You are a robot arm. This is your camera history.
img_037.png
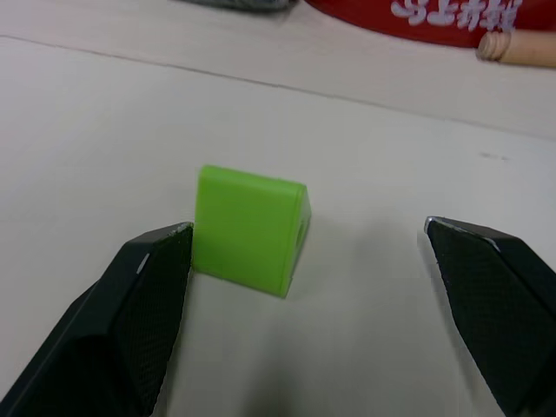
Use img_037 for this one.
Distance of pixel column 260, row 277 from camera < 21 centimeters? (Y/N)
Y.
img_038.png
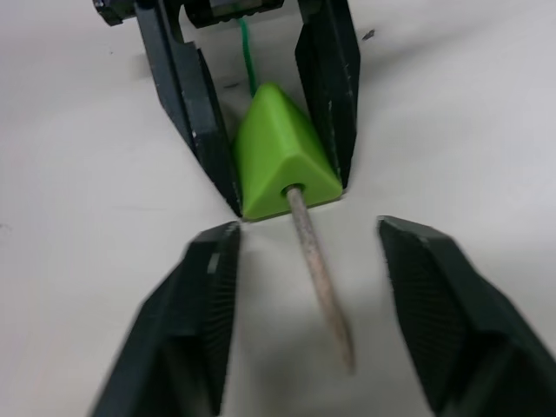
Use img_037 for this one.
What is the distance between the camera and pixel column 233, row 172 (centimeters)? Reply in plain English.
9.0 centimeters or so.
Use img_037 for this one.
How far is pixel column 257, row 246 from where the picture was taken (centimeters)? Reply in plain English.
About 9.2 centimeters from the camera.
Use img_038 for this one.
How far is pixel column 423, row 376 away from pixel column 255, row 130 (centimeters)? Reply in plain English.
Looks like 7.9 centimeters.
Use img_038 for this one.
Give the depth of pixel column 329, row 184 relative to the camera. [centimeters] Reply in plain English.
Estimated at 10.2 centimeters.
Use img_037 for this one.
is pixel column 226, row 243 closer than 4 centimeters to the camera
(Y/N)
N.
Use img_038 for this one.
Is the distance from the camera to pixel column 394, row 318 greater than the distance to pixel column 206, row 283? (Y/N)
Y.
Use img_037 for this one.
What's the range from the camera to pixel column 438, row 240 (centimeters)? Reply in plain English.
I'd estimate 9.5 centimeters.
